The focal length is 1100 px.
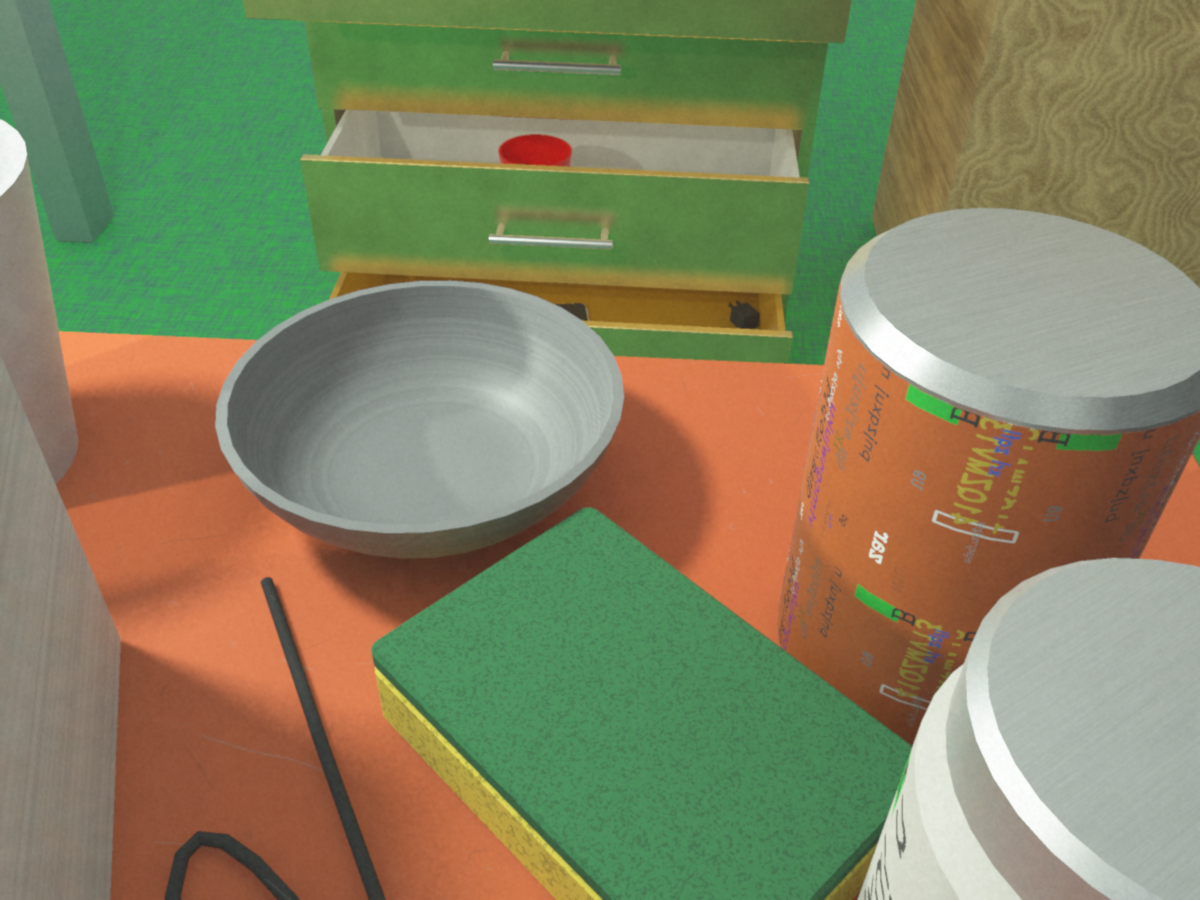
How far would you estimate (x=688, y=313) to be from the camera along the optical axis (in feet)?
5.18

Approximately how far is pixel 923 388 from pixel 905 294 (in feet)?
0.08

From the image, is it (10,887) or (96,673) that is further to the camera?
(96,673)

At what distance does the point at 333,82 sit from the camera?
127.6cm

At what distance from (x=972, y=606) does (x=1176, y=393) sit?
5.6cm

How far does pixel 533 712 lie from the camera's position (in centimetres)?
23.7

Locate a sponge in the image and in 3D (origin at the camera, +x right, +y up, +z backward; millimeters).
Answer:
(637, 730), at (8, -60, -234)

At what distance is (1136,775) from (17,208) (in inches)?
10.83

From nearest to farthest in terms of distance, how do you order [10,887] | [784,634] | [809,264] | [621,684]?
1. [10,887]
2. [621,684]
3. [784,634]
4. [809,264]

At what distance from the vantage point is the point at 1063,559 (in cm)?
21.0

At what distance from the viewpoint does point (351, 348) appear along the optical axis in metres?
0.35

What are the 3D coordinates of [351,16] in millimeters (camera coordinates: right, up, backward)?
(-238, 416, -1051)

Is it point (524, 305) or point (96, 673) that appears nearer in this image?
point (96, 673)

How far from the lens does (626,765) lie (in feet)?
0.75

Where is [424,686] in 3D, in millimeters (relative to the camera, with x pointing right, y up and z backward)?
(-39, -52, -241)

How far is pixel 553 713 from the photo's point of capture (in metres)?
0.24

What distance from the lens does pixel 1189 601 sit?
140 mm

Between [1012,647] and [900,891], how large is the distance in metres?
0.04
